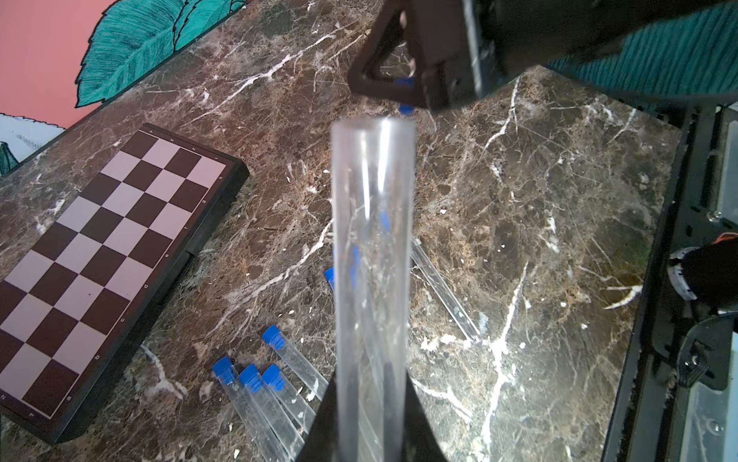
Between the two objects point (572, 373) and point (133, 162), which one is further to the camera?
point (133, 162)

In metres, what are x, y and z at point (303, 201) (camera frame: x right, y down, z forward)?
(-0.082, -0.035, 0.329)

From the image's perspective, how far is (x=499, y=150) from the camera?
14.49 inches

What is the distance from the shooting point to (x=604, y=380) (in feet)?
0.883

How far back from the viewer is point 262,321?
0.276 metres

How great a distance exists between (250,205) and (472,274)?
0.903 ft

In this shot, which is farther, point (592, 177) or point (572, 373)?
point (592, 177)

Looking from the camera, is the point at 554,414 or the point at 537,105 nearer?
the point at 554,414

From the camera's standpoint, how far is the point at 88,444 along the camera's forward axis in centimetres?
23.3

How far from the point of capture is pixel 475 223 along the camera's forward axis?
0.327 metres

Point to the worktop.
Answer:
[544,201]

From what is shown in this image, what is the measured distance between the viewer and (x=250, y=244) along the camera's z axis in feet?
1.003

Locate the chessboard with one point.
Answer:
[113,266]

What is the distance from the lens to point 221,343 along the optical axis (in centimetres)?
26.7

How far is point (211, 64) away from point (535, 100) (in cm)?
51.0

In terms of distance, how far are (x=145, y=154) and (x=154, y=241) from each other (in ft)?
0.372

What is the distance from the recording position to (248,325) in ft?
0.900

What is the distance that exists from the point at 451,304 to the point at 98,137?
50.4 cm

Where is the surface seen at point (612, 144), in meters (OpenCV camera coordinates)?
(0.346, -0.115, 0.378)
